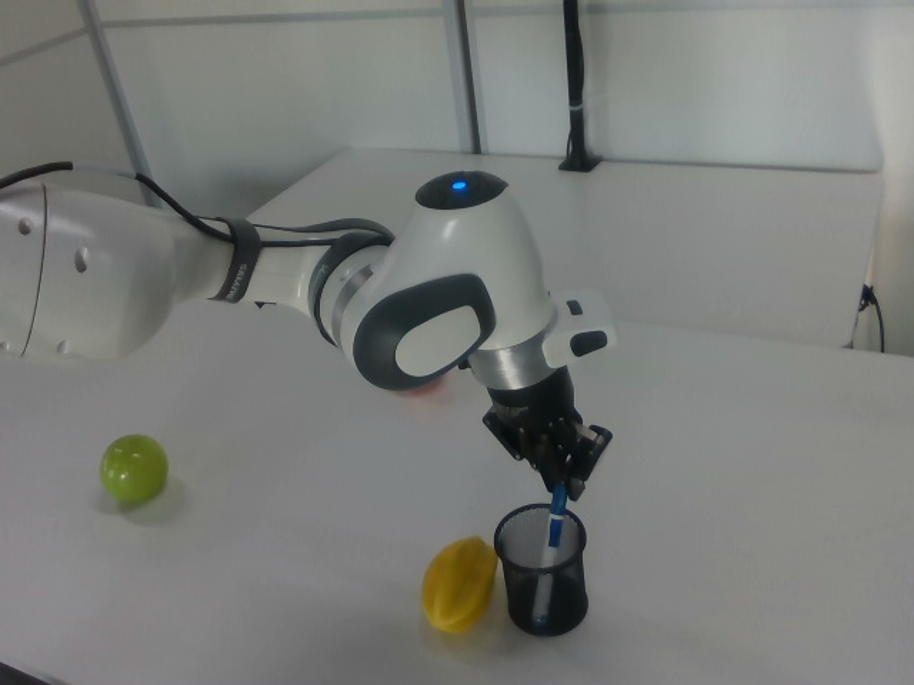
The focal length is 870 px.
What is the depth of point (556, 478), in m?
0.873
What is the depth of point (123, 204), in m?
0.549
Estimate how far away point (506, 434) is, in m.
0.846
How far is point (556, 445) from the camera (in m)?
0.797
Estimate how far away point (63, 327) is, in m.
0.504
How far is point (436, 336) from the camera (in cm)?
63.7
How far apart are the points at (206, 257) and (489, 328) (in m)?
0.219
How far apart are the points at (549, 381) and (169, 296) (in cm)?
32.7
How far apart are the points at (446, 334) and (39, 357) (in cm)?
27.1
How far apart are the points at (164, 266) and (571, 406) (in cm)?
38.1
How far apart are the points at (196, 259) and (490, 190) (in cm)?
22.1
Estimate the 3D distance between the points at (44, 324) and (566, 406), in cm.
43.2
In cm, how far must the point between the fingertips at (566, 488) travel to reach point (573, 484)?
3.0
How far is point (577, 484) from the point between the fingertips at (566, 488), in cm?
3.5
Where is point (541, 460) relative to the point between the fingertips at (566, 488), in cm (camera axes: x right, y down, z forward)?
-2.6, -3.2, -2.1
